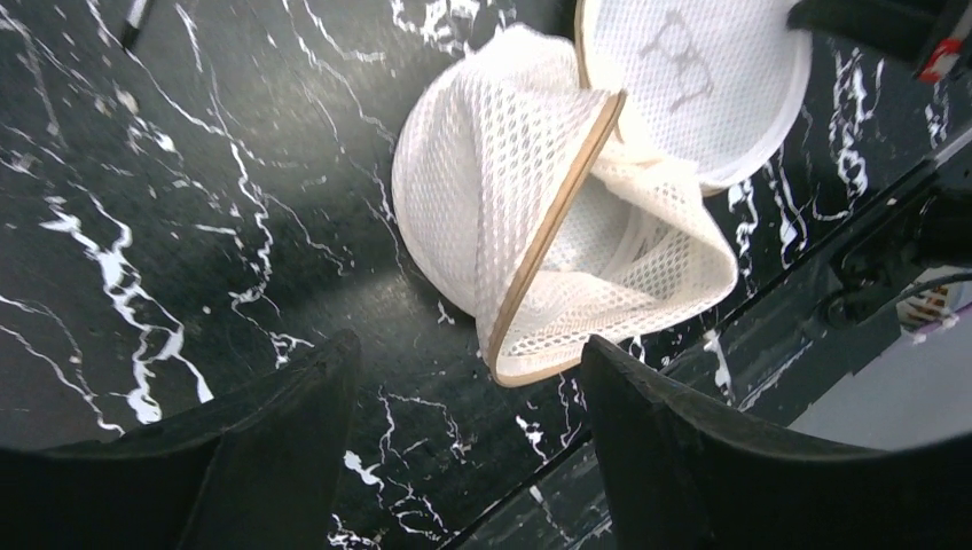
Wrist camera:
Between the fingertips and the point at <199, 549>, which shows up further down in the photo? the point at <199, 549>
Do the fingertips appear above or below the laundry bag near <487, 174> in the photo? below
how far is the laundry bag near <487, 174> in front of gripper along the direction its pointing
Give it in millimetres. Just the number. 61
